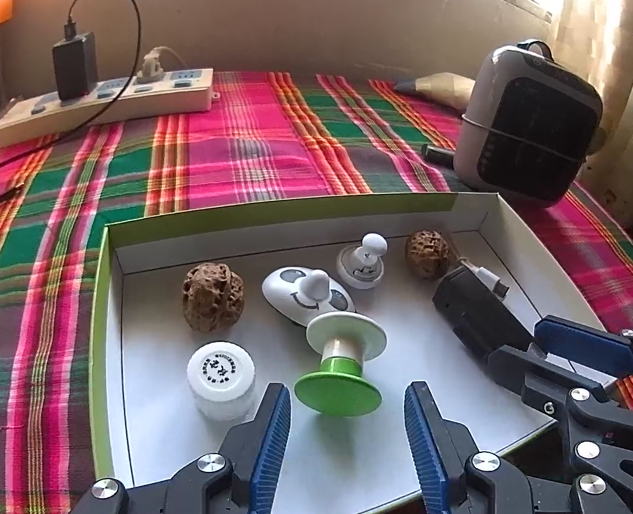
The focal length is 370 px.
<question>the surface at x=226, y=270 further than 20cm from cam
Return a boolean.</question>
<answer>False</answer>
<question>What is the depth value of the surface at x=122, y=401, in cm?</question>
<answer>13.0cm</answer>
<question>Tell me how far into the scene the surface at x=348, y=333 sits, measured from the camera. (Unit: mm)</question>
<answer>141mm</answer>
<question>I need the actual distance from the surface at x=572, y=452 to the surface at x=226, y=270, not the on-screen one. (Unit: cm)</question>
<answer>14.8cm</answer>
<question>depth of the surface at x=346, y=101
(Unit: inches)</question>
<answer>15.9in</answer>
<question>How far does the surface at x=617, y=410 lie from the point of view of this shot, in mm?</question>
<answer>80mm</answer>
